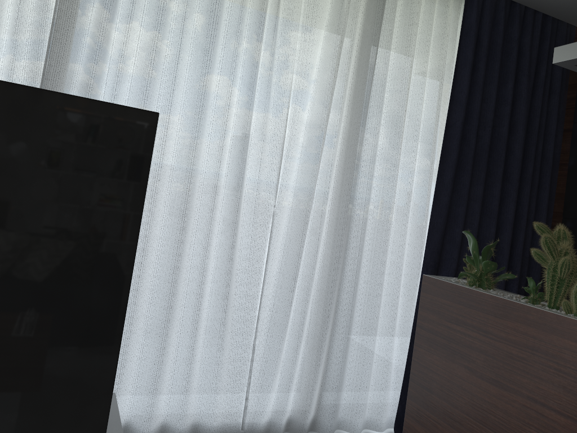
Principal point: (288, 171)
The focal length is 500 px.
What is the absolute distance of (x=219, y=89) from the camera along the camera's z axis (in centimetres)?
238

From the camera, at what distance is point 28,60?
2.07 meters

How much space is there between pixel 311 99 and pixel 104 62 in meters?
1.02

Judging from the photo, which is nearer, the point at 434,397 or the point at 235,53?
the point at 434,397

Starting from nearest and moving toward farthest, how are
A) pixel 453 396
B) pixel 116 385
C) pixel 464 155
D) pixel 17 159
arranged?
pixel 17 159 → pixel 453 396 → pixel 116 385 → pixel 464 155

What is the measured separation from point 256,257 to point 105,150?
1598mm

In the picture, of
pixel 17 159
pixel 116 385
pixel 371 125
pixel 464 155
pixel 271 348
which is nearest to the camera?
pixel 17 159

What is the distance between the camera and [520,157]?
298cm

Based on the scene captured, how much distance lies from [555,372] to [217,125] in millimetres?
1654

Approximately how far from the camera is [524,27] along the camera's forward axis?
3072 millimetres

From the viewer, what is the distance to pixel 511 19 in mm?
3029

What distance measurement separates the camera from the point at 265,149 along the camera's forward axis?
8.01ft

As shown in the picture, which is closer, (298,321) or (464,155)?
(298,321)

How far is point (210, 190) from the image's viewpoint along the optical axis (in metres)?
2.33

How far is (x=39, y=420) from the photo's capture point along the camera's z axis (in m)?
0.86

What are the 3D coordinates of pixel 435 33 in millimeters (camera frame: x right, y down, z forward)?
(851, -799, 2874)

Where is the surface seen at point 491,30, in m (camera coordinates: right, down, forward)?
(1.22, -0.85, 2.99)

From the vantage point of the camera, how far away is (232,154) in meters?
2.39

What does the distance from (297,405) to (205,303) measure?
29.0 inches

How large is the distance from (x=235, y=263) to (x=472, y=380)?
1.17 meters

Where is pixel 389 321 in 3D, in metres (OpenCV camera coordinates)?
(0.55, 0.82, 2.73)

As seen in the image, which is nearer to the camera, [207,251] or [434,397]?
[434,397]

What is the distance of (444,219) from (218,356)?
1.42 meters
